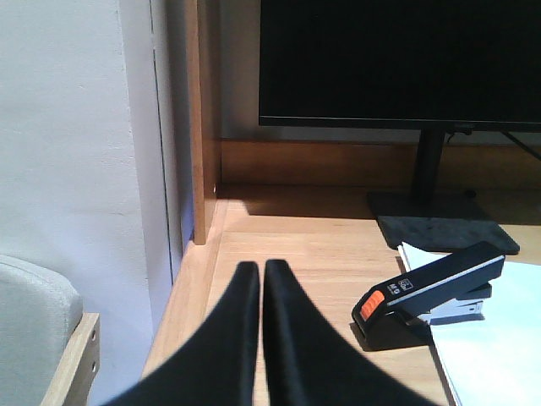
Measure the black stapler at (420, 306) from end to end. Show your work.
Actual span ≈ 14.2 cm
Edges: (360, 331), (500, 274)
Span in pixels = √((500 - 360)² + (331 - 274)²) = 151 px
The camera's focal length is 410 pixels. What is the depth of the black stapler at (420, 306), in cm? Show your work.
Depth = focal length × actual span / span in pixels = 410 × 14.2 / 151 = 38.6 cm
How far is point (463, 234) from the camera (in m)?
0.570
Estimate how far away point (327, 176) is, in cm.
72.2
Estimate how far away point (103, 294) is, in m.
0.574
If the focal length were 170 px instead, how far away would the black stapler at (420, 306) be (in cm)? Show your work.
Depth = focal length × actual span / span in pixels = 170 × 14.2 / 151 = 16.0 cm
